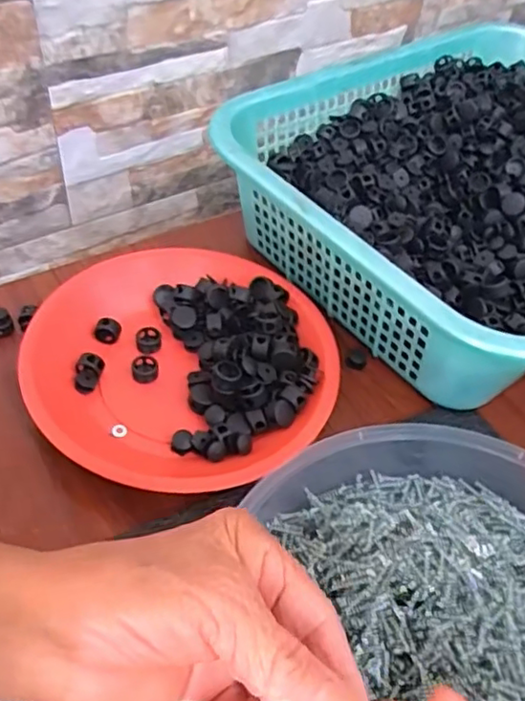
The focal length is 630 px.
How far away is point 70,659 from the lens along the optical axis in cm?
19.8

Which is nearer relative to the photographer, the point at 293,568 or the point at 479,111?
the point at 293,568

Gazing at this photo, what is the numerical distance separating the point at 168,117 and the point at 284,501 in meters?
0.38

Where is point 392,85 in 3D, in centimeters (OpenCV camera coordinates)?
(11.2, -22.8, 54.6)

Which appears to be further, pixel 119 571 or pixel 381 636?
pixel 381 636

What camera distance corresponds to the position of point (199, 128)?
59.3cm

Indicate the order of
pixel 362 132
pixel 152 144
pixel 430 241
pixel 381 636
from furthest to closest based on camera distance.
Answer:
pixel 152 144 → pixel 362 132 → pixel 430 241 → pixel 381 636

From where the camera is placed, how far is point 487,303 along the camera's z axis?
40.7cm

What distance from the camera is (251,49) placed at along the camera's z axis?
1.862ft

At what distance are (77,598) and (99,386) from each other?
20.9 centimetres

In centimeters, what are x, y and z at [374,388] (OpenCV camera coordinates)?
(7.6, 2.6, 42.8)

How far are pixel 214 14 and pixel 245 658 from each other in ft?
1.64

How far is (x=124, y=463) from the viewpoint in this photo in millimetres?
370

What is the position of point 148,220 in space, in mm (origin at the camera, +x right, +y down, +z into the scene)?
(-115, -131, 631)

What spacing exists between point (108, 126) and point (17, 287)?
172 millimetres

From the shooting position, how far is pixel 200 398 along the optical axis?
388 millimetres

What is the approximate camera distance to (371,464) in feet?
1.19

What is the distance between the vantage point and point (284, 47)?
588 millimetres

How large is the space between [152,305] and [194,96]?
0.747 feet

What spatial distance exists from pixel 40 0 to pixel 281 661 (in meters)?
0.45

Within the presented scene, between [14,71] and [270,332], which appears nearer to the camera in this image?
[270,332]

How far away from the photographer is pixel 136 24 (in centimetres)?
49.1

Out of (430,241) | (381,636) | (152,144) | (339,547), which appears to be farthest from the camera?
(152,144)
